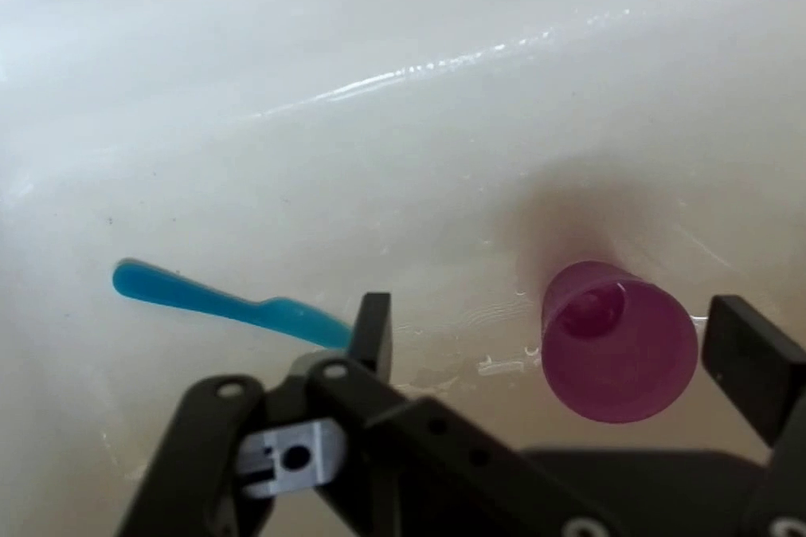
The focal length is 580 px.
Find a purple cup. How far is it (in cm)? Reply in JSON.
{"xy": [617, 362], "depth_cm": 34.2}
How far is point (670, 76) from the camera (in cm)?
33.7
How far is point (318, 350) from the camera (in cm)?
38.8
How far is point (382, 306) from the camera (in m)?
0.146
